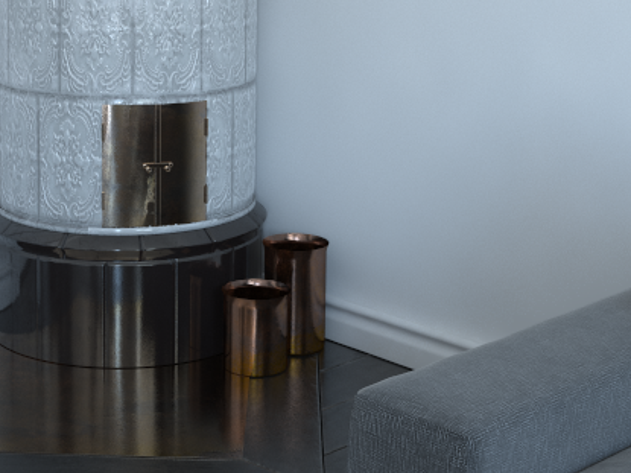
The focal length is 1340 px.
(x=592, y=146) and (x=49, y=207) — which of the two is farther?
(x=49, y=207)

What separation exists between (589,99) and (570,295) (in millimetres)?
451

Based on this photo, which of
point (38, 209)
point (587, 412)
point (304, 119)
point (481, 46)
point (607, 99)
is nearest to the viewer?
point (587, 412)

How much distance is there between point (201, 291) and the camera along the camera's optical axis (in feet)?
11.2

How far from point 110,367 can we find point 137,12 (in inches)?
35.0

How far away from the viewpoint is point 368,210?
350cm

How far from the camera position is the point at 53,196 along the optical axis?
334 cm

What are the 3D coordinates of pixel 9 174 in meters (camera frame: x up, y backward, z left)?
(0.16, -3.42, 0.79)

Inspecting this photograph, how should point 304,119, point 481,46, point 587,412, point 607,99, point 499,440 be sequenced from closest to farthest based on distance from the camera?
point 499,440 < point 587,412 < point 607,99 < point 481,46 < point 304,119

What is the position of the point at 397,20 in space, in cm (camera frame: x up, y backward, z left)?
(54, -331, -21)

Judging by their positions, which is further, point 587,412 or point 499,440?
point 587,412

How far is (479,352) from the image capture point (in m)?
2.15

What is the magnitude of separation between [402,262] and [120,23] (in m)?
0.93

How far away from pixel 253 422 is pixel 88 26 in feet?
3.31

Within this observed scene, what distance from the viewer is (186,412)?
3.14 metres

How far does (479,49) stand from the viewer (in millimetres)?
3155

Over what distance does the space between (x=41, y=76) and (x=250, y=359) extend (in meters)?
0.87

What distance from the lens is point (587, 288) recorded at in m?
3.08

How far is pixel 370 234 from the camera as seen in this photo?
3507 mm

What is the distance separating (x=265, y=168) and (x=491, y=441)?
1942mm

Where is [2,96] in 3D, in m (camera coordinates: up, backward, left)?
(0.36, -3.40, 0.81)

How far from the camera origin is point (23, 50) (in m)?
3.29

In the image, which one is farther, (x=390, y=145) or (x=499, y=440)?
(x=390, y=145)
